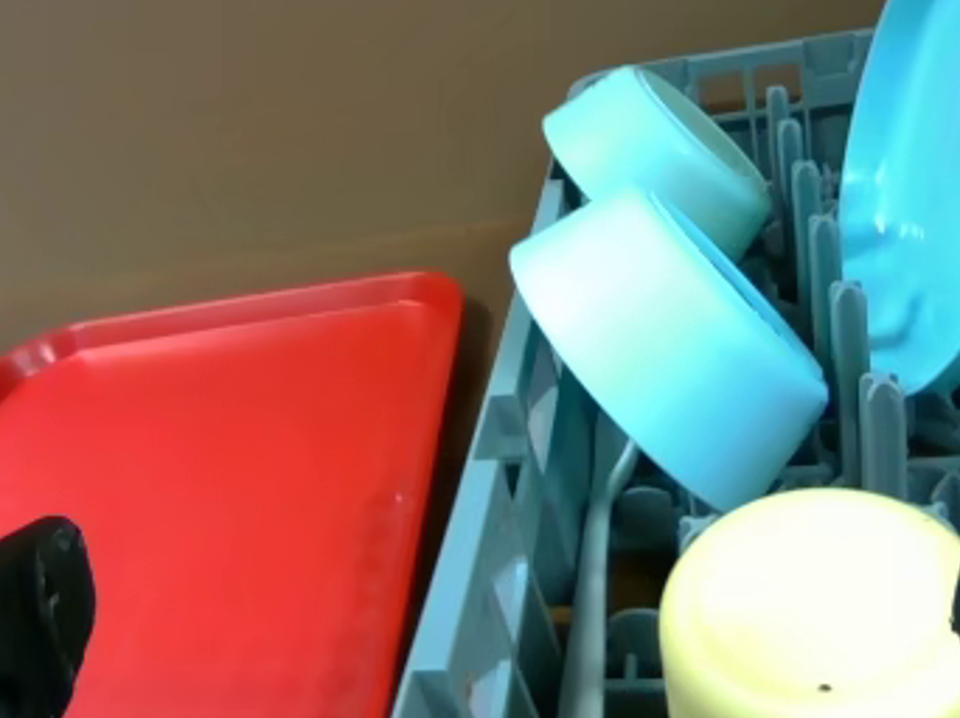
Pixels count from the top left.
How far must the arm move sideways so the gripper is aligned with the yellow cup? A rough figure will do. Answer in a sentence.

My estimate is 2 in to the right.

In the left-right direction, how far is the red tray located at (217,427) from the fingers? A rough figure will do. Tell me briefly.

Around 6 in to the left.

Going 2 in along the direction the fingers point: short of the yellow cup still? (Y/N)

N

What advance is still needed to bring the fingertips level with the red tray? A rough figure will do. Answer in a sentence.

The red tray is 12 in ahead.

